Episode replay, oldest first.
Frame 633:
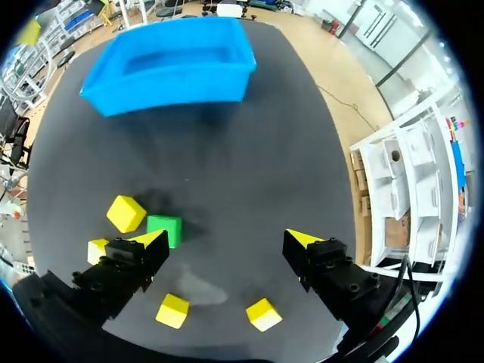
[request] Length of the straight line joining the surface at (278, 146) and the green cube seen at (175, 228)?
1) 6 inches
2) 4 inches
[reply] 1
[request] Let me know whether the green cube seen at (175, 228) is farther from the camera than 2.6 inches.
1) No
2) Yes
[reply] 2
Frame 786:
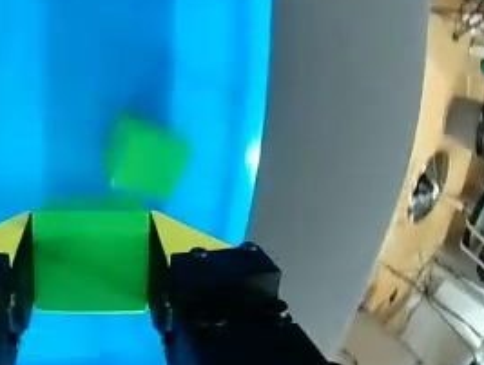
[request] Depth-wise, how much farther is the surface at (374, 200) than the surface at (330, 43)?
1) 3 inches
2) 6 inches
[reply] 1
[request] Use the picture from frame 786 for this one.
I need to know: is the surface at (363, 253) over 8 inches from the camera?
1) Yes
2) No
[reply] 1
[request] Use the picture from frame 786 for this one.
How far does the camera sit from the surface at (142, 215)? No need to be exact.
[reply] 5 inches
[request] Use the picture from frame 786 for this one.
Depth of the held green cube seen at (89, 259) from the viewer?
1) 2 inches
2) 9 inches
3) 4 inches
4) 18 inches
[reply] 3
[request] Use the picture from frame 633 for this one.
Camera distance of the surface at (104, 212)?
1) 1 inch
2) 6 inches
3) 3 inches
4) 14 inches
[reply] 2
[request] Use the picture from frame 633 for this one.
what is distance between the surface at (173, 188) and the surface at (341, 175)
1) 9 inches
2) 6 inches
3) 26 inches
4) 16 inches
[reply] 1
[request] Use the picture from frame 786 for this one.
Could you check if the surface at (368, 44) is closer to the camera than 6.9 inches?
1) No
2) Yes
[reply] 1
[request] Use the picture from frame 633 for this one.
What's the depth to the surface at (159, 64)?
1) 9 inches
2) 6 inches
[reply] 1
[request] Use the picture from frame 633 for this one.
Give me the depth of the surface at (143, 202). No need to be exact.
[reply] 7 inches
